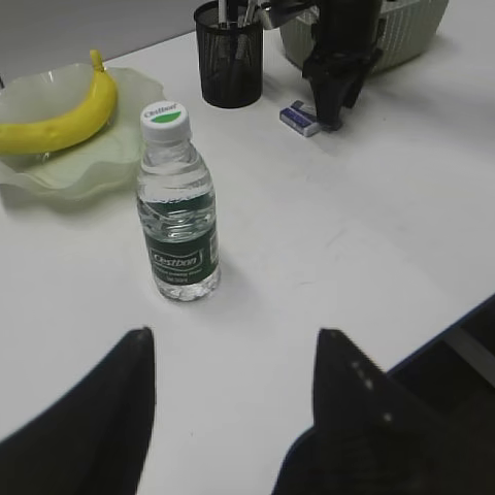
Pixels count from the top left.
Prompt: Which vertical line of a 3x3 composition grid lies farther from the banana: left or right?
Response: right

Prompt: When painting this scene from back to front, would the banana be painted before the bottle located at (174, 183)?
Response: yes

Prompt: Does the bottle located at (174, 183) miss out on being the less distant of it and the banana from the lens?
Response: no

Prompt: If you removed whichever of the bottle located at (174, 183) or the banana is further left in the image, which would remain?
Response: the bottle

